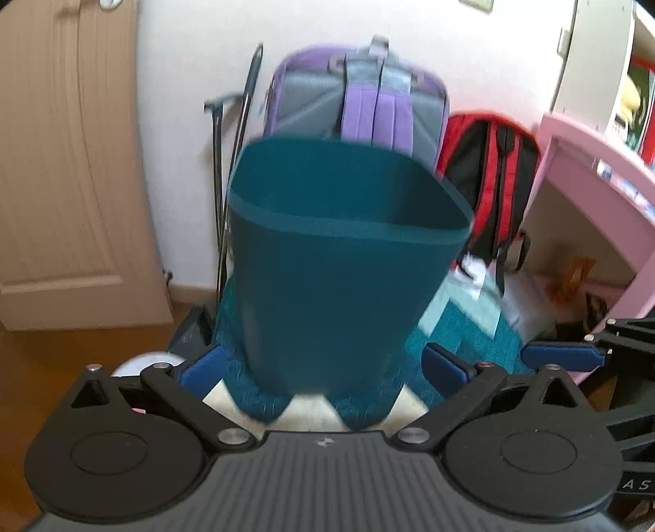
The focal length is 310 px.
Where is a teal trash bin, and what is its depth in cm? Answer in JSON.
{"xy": [340, 262], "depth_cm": 23.2}
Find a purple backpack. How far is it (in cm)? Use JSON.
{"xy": [369, 102], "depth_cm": 42.5}
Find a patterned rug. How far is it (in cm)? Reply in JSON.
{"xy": [459, 340], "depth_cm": 53.7}
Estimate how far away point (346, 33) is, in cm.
49.0
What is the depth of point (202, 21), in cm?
44.3
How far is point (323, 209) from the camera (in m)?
0.448
